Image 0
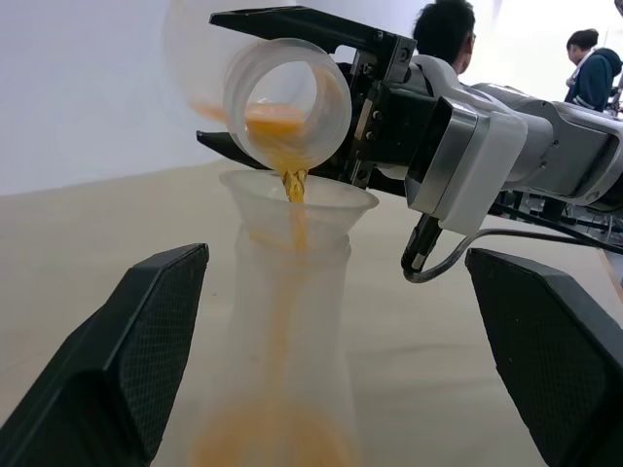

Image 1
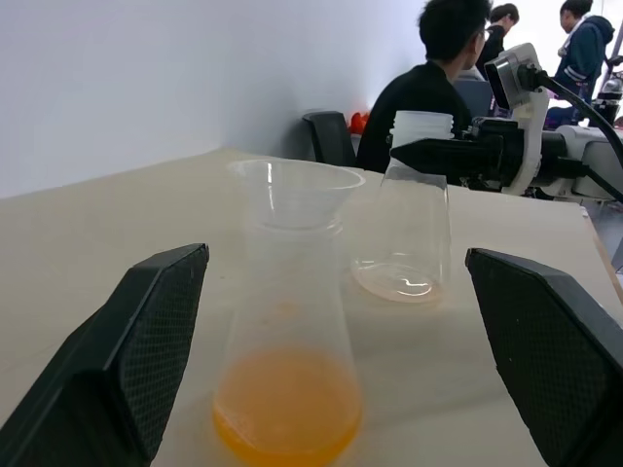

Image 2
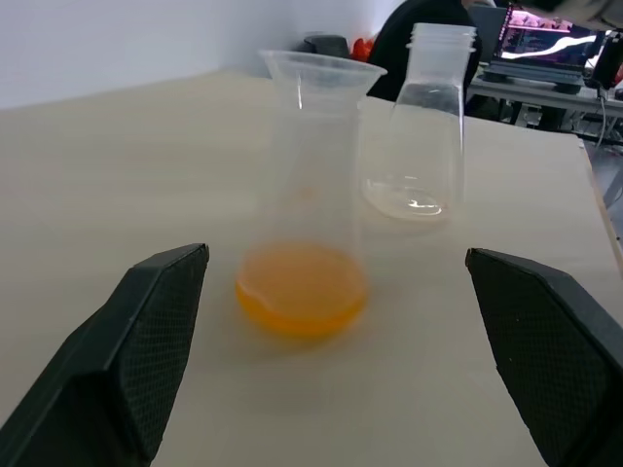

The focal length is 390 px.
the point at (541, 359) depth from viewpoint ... 2.8 inches
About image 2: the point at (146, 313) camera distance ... 2.5 inches
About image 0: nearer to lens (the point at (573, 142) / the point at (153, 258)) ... The point at (153, 258)
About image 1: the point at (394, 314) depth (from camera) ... 13.1 inches
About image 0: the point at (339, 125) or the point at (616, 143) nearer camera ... The point at (339, 125)
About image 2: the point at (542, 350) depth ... 2.8 inches
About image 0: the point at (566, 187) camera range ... 9.2 inches
